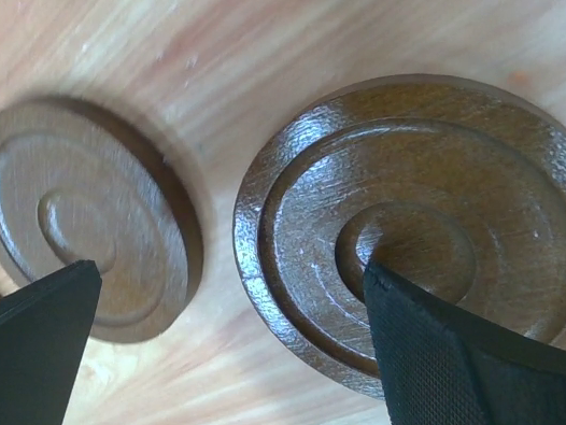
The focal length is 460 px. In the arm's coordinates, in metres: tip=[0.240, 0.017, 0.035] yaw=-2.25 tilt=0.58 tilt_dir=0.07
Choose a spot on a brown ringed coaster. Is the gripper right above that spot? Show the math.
Brown ringed coaster: at (424, 175)
Going straight down, the gripper lands at: (238, 257)
Error right in the picture ~ 0.054 m
Error up in the picture ~ 0.036 m
Picture right, in the arm's axes = (cos(yaw), sin(yaw)) = (cos(-2.25), sin(-2.25)) = (-0.628, -0.778)
Picture up, in the arm's axes = (-sin(yaw), cos(yaw)) = (0.778, -0.628)
Move = error right * picture right + error up * picture up = 0.054 * (-0.628, -0.778) + 0.036 * (0.778, -0.628) = (-0.006, -0.065) m
Target = tip + move = (0.240, 0.017) + (-0.006, -0.065) = (0.234, -0.048) m
Length of the move = sqrt((-0.006)**2 + (-0.065)**2) = 0.065 m
Lined up (within 0.02 m)? 0.065 >= 0.02, so no
